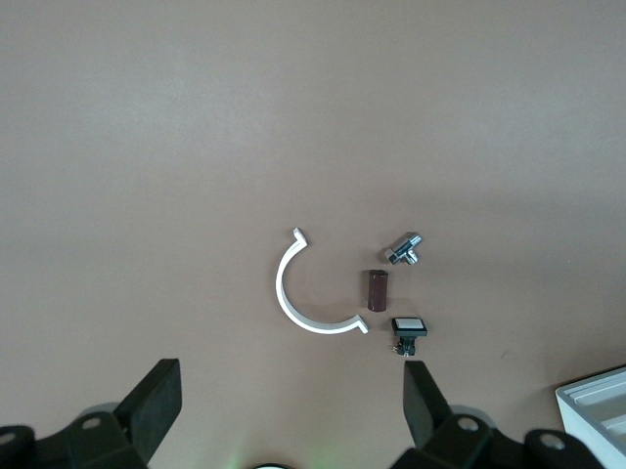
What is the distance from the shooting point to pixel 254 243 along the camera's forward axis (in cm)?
59.3

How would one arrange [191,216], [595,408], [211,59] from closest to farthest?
[211,59]
[191,216]
[595,408]

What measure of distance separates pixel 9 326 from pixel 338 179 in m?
0.59

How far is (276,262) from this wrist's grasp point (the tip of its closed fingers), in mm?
439

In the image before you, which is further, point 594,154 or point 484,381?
point 484,381

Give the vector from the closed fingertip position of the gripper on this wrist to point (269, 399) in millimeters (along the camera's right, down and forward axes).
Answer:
(-71, 216, 491)

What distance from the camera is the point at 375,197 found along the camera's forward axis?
578 millimetres

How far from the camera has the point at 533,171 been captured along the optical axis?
0.57 metres

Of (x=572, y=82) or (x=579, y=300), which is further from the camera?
(x=579, y=300)

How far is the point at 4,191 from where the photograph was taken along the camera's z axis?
573 mm

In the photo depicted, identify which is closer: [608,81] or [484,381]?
[608,81]

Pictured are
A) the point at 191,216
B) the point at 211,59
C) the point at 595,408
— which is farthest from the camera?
the point at 595,408

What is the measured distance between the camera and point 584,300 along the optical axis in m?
0.62

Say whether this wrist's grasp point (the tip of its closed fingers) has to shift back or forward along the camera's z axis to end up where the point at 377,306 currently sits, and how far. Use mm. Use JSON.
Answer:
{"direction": "forward", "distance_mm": 427}

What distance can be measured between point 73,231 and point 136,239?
0.10 m

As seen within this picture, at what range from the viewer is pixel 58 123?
0.55 metres

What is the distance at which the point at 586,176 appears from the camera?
571mm

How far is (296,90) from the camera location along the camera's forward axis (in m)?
0.54

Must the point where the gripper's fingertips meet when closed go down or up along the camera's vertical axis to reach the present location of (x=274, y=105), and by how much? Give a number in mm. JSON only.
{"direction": "up", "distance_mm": 256}

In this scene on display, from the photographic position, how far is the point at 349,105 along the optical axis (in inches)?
21.54

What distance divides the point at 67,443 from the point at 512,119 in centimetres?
61.9

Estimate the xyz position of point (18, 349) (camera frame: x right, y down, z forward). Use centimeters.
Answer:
(-50.2, 18.7, 63.3)

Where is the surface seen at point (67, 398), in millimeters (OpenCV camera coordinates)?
(-434, 278, 655)

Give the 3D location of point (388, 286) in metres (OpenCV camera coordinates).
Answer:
(0.117, 0.077, 0.610)

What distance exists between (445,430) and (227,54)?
0.55m

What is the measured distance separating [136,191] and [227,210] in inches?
5.54

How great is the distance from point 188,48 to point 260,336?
0.45m
